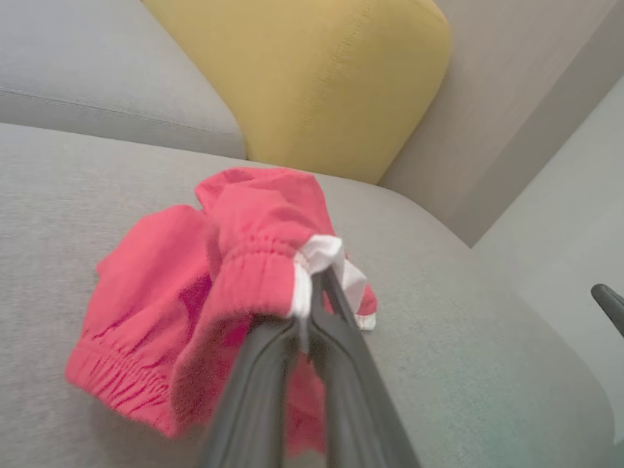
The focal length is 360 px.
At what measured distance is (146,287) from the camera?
16.3cm

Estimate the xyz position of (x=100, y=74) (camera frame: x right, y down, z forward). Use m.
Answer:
(-0.308, -0.233, 0.513)

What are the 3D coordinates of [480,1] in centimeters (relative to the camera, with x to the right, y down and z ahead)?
(33.6, -46.4, 72.2)

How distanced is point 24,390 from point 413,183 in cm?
78.3

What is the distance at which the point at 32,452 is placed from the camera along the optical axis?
0.14 m

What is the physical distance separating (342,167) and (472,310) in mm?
401

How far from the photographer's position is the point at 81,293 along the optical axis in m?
0.20

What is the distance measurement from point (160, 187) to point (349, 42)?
1.378ft

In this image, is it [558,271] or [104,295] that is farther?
[558,271]

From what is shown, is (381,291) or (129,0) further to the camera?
(129,0)

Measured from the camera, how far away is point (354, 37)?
1.900 feet

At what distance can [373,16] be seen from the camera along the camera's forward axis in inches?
22.55

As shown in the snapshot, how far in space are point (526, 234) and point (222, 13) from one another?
897 mm

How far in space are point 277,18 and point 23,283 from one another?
654 millimetres

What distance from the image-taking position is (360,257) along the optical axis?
0.39 m

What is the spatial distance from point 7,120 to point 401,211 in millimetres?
556

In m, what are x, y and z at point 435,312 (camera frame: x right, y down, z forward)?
(0.129, 0.082, 0.383)

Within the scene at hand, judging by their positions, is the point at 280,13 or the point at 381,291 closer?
the point at 381,291

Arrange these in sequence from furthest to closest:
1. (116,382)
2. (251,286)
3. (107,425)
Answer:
(107,425), (116,382), (251,286)

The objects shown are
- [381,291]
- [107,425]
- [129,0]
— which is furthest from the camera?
[129,0]

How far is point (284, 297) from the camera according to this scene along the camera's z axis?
0.08 meters

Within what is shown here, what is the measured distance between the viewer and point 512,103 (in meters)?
0.68

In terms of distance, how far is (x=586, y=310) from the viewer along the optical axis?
0.79 m
